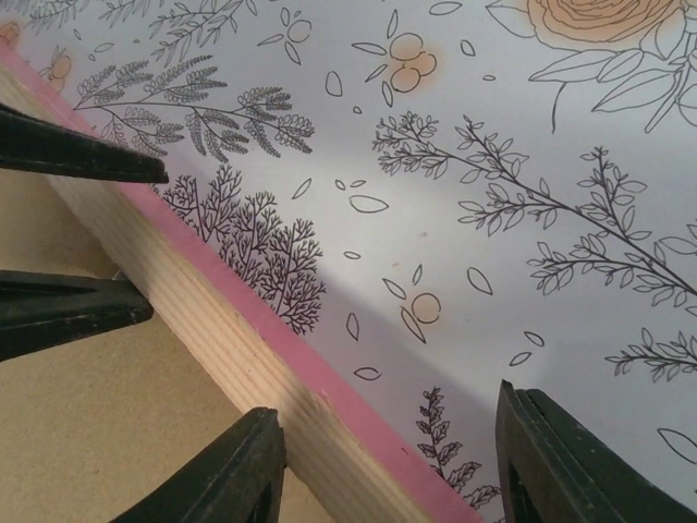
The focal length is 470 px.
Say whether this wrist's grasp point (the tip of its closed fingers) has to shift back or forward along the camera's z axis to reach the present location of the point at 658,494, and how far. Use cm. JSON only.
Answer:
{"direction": "back", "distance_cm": 4.3}

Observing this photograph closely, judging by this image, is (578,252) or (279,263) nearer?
(578,252)

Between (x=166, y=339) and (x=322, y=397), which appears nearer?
(x=322, y=397)

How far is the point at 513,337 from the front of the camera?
0.103 metres

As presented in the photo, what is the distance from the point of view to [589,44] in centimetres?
10.8

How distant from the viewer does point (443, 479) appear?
0.338 feet

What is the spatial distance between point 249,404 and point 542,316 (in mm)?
68

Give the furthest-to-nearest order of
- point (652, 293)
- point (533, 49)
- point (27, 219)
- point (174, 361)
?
1. point (27, 219)
2. point (174, 361)
3. point (533, 49)
4. point (652, 293)

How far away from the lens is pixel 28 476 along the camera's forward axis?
14.9 centimetres

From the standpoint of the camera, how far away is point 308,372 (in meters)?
0.107

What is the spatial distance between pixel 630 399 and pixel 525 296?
29 millimetres

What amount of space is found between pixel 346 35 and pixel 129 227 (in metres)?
0.082

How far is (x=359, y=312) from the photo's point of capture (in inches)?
4.69

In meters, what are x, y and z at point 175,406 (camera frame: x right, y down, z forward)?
(-0.048, 0.041, 0.133)

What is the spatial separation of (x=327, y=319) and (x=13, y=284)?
0.078m

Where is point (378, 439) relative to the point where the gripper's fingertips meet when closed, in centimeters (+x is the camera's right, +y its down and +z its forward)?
(-0.2, 0.4, 0.6)

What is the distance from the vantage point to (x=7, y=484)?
151mm

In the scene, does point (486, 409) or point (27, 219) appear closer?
point (486, 409)

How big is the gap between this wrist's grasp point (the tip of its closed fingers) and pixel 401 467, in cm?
0.9

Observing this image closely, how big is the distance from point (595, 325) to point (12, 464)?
6.89 inches

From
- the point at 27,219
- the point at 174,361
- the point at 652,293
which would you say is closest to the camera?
the point at 652,293

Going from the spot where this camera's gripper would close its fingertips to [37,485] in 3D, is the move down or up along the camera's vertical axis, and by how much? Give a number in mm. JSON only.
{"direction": "down", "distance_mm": 33}

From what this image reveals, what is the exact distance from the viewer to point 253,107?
0.146m

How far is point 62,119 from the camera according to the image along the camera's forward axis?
0.177 metres

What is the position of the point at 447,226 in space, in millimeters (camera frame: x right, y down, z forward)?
(24, -9, 114)

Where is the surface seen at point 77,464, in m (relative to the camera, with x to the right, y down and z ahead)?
(-0.080, 0.060, 0.142)

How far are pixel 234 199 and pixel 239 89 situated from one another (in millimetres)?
36
